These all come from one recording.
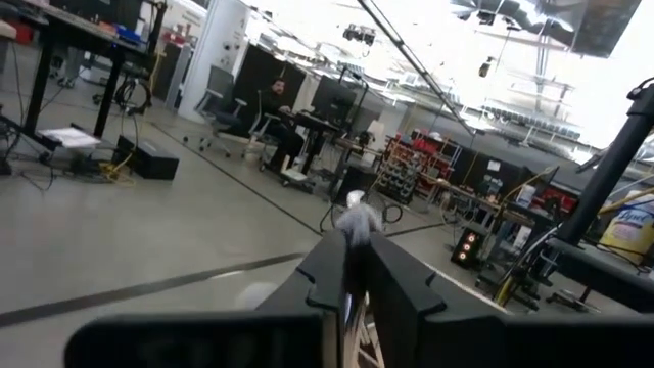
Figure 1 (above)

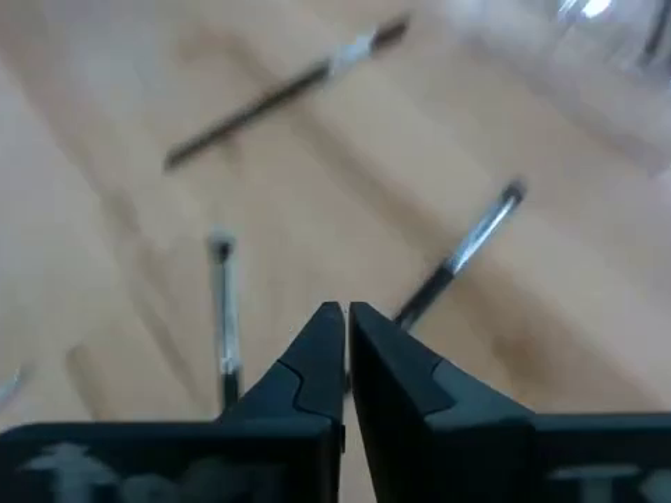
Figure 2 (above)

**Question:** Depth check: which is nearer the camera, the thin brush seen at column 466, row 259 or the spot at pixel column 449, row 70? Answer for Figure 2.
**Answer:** The thin brush seen at column 466, row 259.

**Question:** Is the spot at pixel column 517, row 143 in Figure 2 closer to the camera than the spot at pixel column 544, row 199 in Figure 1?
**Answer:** Yes.

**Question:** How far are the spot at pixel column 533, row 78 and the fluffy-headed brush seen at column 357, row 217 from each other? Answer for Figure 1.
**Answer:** 5.51 m.

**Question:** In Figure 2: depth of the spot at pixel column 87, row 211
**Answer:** 0.24 m.

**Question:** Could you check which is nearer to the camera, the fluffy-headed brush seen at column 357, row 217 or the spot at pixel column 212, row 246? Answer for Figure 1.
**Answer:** The fluffy-headed brush seen at column 357, row 217.

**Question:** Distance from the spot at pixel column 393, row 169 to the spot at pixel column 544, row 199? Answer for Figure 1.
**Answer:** 2.08 m.

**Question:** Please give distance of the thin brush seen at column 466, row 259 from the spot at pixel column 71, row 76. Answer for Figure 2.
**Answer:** 0.26 m.

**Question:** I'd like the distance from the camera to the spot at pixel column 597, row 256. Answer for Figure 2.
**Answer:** 0.20 m.

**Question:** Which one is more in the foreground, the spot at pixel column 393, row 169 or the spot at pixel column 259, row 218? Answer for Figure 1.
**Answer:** The spot at pixel column 259, row 218.

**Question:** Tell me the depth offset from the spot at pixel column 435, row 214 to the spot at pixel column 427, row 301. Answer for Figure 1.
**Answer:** -5.34 m.

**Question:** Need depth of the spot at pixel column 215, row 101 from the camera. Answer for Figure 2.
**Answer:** 0.26 m.

